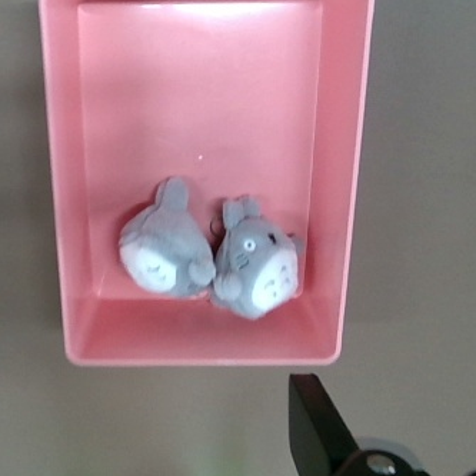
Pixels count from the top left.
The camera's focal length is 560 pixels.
[request] If you stood in front of the camera looking at it, would the grey plush toy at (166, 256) be on your left?
[reply] No.
[request] Moving sideways, through which edge could the grey plush toy leave the frame only after the longer trip: right or left?
[reply] Right.
